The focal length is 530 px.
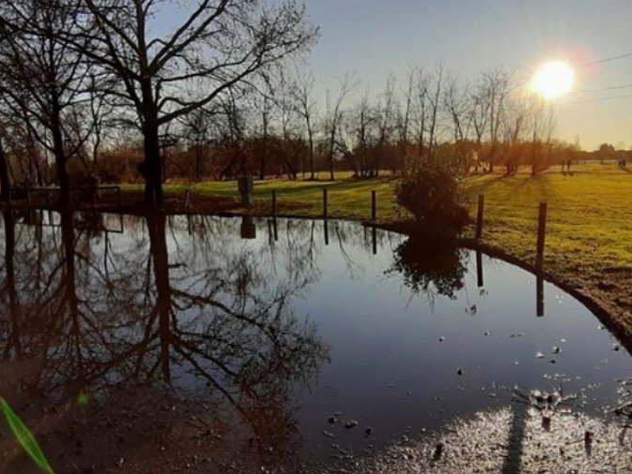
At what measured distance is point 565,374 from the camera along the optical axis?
6.07 metres

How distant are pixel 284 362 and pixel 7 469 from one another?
316 cm

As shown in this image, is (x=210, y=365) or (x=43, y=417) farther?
(x=210, y=365)

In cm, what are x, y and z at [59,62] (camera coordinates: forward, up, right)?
(2685, 890, -1309)

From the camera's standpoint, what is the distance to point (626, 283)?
31.8ft

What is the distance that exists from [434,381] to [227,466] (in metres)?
2.67

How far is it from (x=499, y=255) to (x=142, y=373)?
10044mm

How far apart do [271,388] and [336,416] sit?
37.9 inches

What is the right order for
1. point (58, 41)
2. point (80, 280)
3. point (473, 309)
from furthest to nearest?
point (58, 41) → point (80, 280) → point (473, 309)

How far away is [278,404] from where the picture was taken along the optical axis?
5329mm

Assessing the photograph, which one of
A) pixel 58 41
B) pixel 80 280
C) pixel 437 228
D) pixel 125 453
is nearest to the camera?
pixel 125 453

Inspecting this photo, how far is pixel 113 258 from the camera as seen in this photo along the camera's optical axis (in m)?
14.2

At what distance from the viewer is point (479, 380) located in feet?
19.4

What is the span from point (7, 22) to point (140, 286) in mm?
17404

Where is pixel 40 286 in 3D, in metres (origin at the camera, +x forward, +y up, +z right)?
(10.95, -1.03, -5.75)

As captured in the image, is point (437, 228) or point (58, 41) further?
point (58, 41)

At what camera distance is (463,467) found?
4.10 metres

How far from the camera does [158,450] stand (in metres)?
4.42

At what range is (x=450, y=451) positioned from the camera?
171 inches

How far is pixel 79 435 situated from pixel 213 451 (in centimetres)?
131

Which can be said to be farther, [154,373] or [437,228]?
[437,228]

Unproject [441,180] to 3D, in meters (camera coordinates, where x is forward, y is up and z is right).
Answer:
(17.32, 1.85, 4.09)

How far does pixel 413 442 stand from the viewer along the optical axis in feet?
14.8
